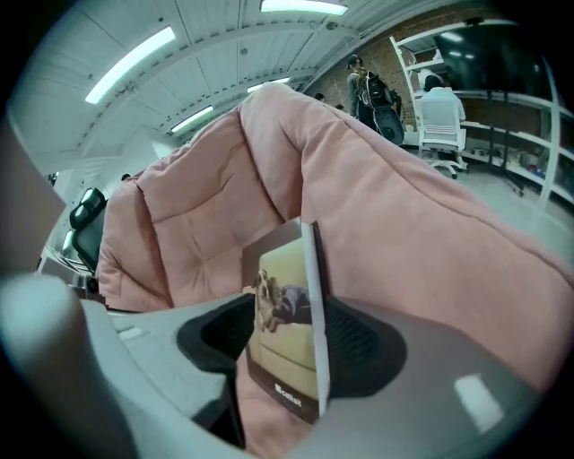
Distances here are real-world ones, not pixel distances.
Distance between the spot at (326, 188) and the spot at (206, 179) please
298 mm
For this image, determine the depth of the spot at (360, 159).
124 mm
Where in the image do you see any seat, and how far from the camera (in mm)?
(207, 207), 314 mm
